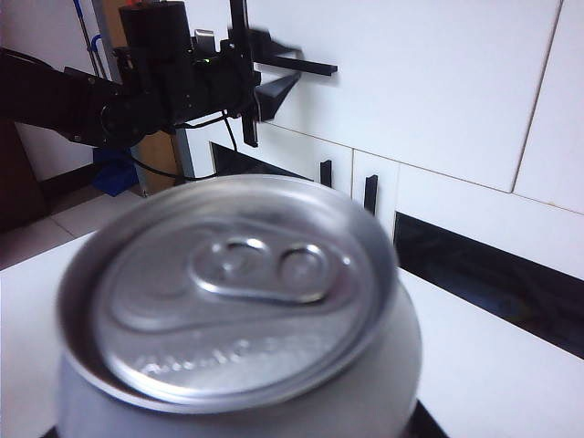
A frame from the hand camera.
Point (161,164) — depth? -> 2.143 m
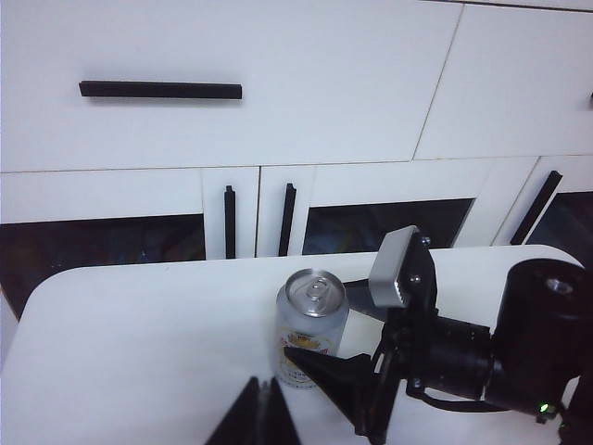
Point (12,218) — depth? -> 0.485 m
